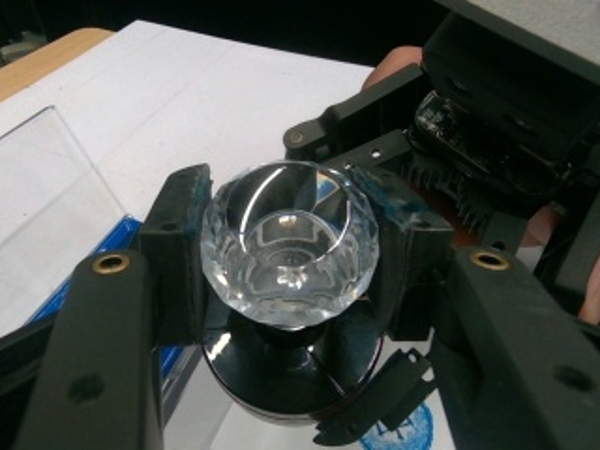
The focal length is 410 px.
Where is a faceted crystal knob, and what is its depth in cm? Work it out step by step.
Position in the image: (289, 250)
Edges: (201, 245), (377, 245)
Size in the image = 377 - 201 = 176 px
Real size ≈ 3.8 cm
Depth = focal length · real size / size in the image = 410 · 3.8 / 176 = 8.9 cm
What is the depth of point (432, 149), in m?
0.14
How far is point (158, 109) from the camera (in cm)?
40.2
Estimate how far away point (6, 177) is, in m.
0.21
